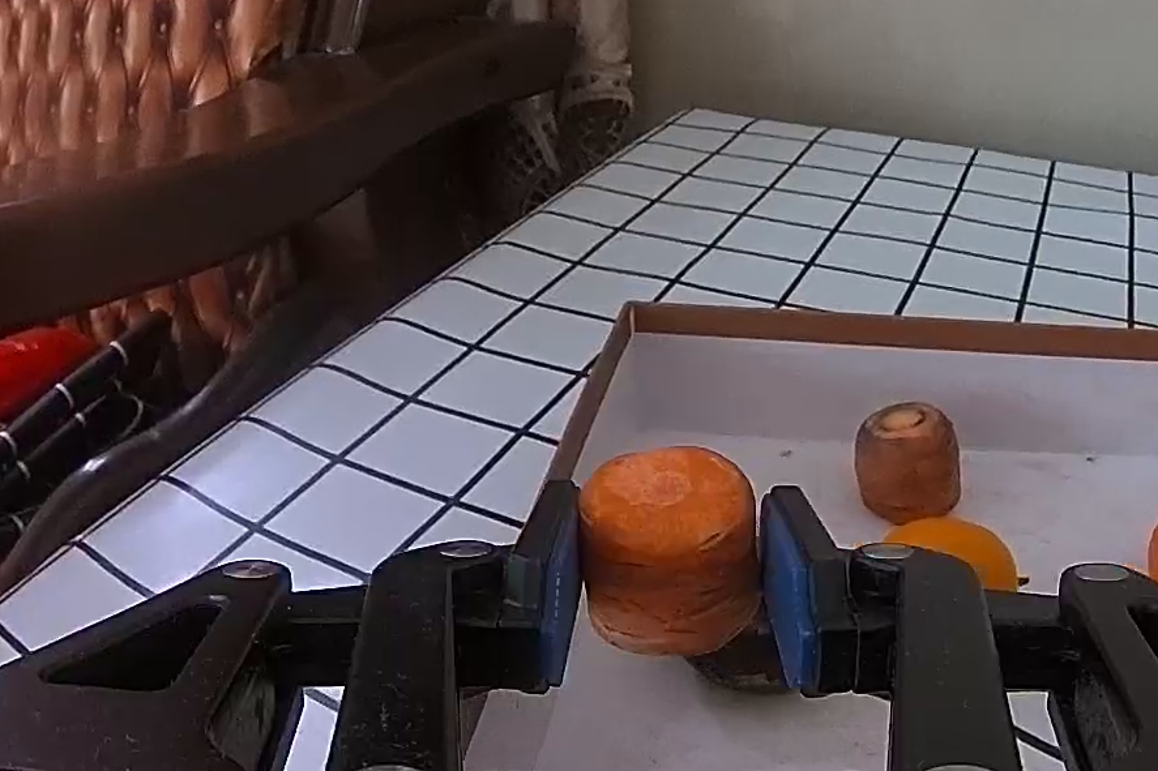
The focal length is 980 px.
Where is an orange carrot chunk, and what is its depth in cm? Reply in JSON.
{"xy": [669, 560], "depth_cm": 13.6}
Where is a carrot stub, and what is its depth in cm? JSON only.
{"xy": [909, 455], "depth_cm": 25.7}
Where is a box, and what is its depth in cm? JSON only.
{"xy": [1067, 345], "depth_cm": 27.6}
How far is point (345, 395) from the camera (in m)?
0.333
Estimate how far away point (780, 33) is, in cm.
63.3
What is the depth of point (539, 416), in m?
0.323
